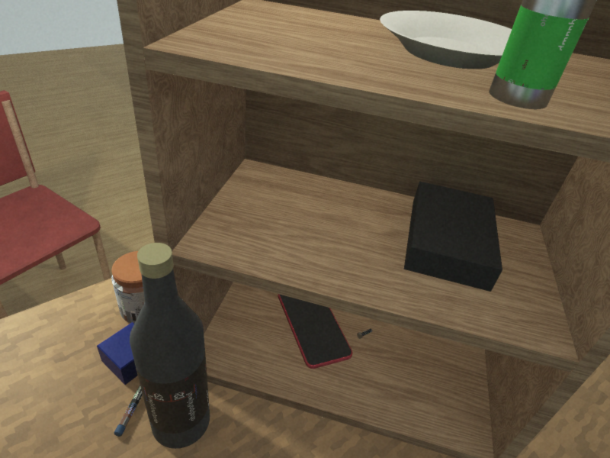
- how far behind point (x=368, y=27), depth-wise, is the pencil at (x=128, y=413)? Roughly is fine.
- That's about 102 millimeters.
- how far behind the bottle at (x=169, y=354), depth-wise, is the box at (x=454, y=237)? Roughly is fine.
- That's about 66 millimeters.
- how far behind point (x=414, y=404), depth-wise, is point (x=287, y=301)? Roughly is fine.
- That's about 115 millimeters.
